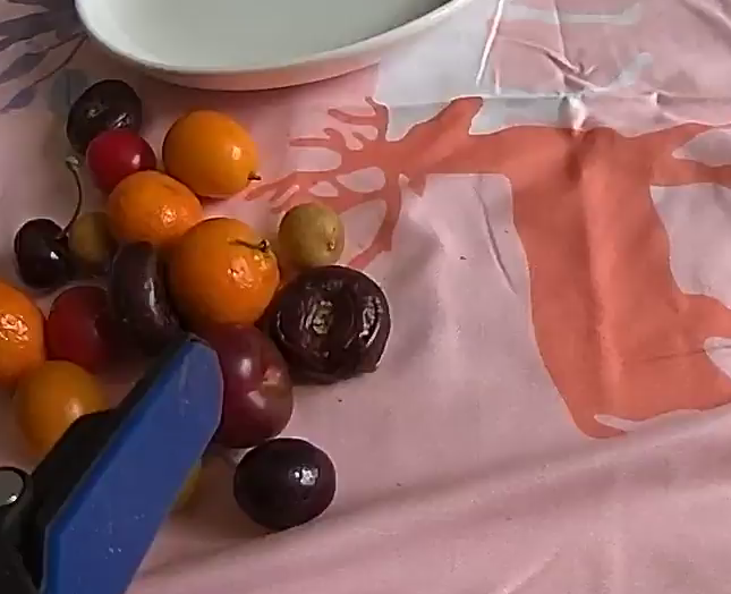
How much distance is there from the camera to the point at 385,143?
29.2 centimetres

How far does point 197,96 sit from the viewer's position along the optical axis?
322 mm

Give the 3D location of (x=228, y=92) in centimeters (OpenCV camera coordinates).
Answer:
(-6.8, -9.4, 31.9)

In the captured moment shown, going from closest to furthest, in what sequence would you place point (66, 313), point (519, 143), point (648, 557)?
1. point (648, 557)
2. point (66, 313)
3. point (519, 143)

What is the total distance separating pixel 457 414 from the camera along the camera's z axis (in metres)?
0.226

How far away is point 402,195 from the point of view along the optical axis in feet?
0.888

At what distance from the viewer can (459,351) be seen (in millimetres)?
238

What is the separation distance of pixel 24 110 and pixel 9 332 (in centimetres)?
16.4

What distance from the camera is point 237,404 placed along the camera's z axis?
210 mm

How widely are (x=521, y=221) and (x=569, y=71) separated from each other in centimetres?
8.8

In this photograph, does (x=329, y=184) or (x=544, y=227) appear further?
(x=329, y=184)

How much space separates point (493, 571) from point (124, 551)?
13.1 cm

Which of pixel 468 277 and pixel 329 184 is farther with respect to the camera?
pixel 329 184

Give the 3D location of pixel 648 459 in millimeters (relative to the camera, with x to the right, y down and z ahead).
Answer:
(82, 52, 196)

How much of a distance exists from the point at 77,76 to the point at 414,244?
220 millimetres

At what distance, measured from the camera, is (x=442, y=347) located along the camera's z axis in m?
0.240

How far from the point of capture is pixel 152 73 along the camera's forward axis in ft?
0.959

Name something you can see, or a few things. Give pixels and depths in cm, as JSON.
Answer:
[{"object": "plum", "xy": [249, 382], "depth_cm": 21.1}]
